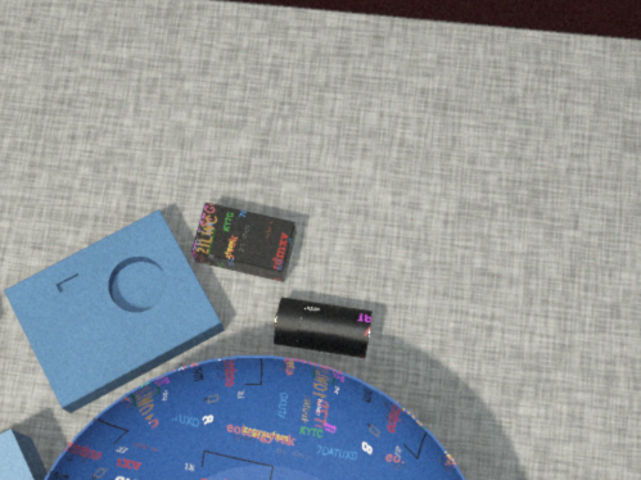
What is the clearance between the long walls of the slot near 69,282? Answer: around 5 millimetres
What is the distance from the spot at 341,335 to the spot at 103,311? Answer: around 128 millimetres
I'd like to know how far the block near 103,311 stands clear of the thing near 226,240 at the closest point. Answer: around 4 millimetres
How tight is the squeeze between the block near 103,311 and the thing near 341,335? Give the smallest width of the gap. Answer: around 28 millimetres
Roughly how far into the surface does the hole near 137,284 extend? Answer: around 11 millimetres
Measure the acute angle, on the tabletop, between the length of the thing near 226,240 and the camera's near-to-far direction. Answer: around 77 deg
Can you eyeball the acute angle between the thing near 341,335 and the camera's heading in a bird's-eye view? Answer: around 81 deg
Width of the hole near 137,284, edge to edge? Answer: around 32 millimetres
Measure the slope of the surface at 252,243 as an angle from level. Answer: around 0 deg
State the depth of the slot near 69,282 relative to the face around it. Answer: around 4 millimetres
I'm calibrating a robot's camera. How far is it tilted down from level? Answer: around 72 deg
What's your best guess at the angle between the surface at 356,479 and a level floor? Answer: around 38 deg
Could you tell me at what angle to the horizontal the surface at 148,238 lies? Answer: around 0 deg
